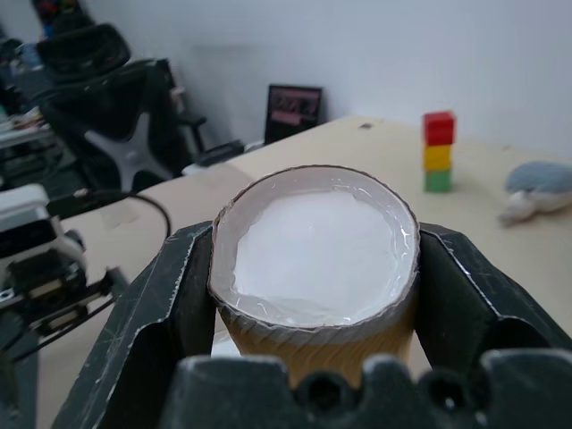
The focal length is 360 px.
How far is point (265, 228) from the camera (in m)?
0.099
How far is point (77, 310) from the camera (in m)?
0.315
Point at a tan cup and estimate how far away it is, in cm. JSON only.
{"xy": [308, 349], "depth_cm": 7.3}
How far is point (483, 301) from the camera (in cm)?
6.1
